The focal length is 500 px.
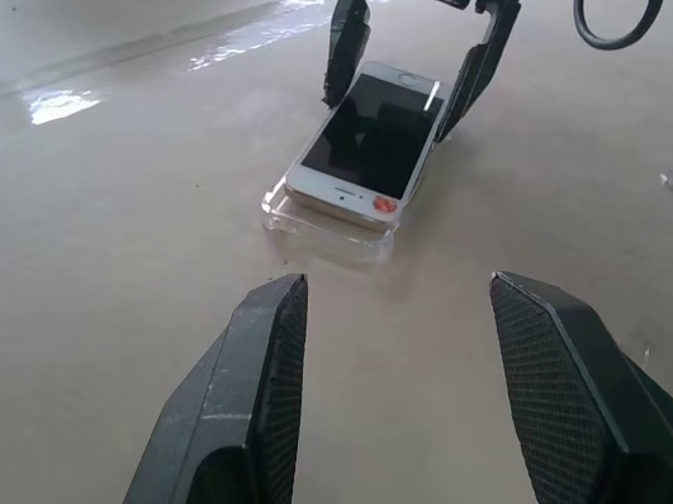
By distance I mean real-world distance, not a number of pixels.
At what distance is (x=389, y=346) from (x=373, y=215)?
2.45 inches

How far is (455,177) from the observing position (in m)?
0.25

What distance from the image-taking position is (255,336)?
0.07 m

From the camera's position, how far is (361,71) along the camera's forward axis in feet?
0.93

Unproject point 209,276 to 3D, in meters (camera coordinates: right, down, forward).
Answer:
(-0.048, 0.009, 0.190)

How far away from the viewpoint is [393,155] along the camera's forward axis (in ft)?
0.78

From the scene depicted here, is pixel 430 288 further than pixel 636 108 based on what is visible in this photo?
No

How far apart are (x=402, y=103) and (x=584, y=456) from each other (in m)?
0.23

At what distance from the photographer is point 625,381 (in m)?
0.06

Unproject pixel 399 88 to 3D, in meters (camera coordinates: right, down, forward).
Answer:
(0.035, -0.091, 0.276)

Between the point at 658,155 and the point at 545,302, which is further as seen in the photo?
the point at 658,155

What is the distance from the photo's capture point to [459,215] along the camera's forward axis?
0.741 ft

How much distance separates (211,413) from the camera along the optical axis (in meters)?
0.06

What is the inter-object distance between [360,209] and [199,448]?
0.529 ft

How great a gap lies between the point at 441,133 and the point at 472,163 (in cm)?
2.2

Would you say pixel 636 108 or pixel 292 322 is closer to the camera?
pixel 292 322

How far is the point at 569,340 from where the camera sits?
6.9 centimetres
